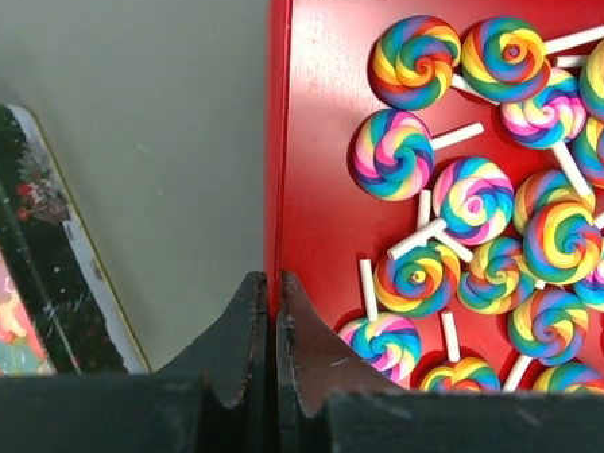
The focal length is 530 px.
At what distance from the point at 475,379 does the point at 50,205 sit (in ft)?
0.66

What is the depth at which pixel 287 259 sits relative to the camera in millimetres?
175

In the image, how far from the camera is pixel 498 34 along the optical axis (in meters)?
0.16

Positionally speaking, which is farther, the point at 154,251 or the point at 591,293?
the point at 154,251

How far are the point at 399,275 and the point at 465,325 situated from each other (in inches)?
1.25

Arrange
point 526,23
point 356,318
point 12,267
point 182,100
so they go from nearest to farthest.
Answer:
point 526,23, point 356,318, point 12,267, point 182,100

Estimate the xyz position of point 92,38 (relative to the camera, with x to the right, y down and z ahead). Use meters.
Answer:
(-0.104, -0.093, 0.253)

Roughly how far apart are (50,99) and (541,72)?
227mm

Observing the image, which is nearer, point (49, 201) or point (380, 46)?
point (380, 46)

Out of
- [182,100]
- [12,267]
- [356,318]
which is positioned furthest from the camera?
[182,100]

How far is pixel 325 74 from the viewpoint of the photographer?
0.543ft

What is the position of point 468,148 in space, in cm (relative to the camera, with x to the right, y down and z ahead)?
(5.4, -2.5, 17.4)

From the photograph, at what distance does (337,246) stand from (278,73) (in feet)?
0.27

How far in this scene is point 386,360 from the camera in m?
0.18

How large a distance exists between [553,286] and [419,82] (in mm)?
82

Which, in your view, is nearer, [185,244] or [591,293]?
[591,293]

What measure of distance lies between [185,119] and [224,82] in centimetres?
2.6

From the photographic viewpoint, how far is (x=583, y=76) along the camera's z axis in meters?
0.16

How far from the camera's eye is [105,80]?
0.832 ft

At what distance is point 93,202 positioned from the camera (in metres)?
0.26

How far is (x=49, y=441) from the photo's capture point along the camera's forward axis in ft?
0.10

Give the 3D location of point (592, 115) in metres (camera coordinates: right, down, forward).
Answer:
(0.089, -0.034, 0.166)

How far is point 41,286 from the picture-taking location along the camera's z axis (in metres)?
0.22
